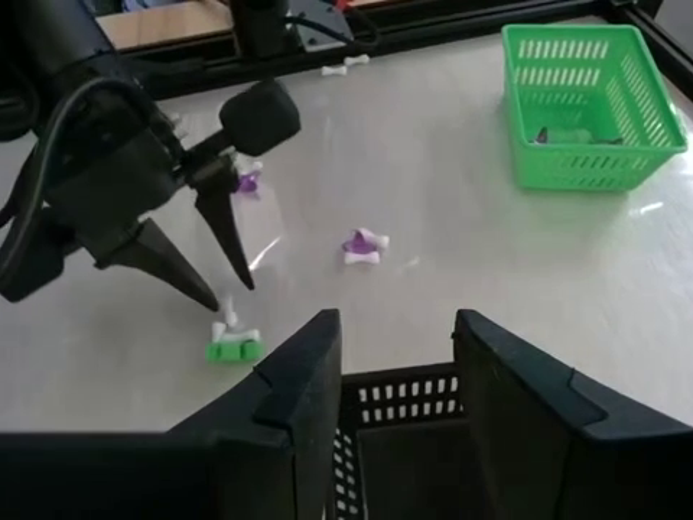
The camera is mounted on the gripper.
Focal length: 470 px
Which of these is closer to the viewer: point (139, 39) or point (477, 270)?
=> Point (477, 270)
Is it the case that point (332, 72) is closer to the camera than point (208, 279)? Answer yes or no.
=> No
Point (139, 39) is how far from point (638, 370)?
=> 55.4 centimeters
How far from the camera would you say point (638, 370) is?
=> 27.9 centimeters
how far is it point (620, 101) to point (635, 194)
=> 8.8 centimeters
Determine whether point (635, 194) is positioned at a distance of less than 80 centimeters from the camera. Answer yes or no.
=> Yes
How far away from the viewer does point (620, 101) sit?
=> 38.4 centimeters
